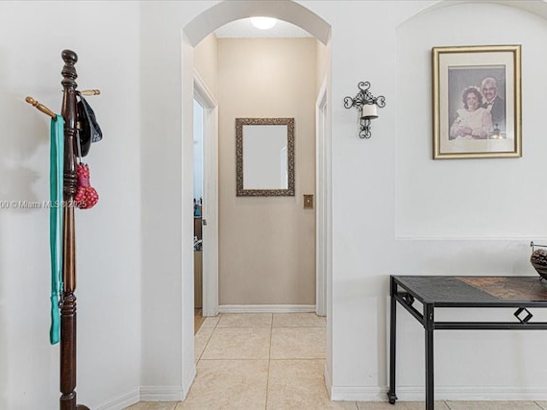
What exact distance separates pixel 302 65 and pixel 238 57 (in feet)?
2.15

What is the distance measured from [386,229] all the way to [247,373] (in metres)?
1.33

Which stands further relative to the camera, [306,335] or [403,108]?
[306,335]

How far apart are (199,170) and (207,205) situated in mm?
1119

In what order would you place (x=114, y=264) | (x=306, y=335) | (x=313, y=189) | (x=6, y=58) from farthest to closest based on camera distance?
(x=313, y=189) → (x=306, y=335) → (x=114, y=264) → (x=6, y=58)

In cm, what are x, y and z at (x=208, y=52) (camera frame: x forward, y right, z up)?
(316, -61, 142)

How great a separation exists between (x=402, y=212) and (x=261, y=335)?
162cm

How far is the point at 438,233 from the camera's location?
2.10m

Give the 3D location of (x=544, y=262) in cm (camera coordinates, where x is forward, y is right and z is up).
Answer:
(172, 136, -29)

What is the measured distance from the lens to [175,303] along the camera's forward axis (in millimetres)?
2011

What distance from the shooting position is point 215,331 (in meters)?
3.02

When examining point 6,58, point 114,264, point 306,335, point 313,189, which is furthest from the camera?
point 313,189

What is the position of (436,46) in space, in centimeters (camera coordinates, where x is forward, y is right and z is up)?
(210, 100, 97)

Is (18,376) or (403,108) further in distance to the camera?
(403,108)

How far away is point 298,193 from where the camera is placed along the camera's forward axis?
3478mm

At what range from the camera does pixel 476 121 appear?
2.07m

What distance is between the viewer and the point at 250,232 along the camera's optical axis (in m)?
3.48

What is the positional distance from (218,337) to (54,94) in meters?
2.17

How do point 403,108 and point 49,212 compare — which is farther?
point 403,108

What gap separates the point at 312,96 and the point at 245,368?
2569 millimetres

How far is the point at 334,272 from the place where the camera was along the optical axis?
2033 millimetres

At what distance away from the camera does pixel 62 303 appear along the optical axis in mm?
1448

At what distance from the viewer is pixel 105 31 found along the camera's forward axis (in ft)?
6.07
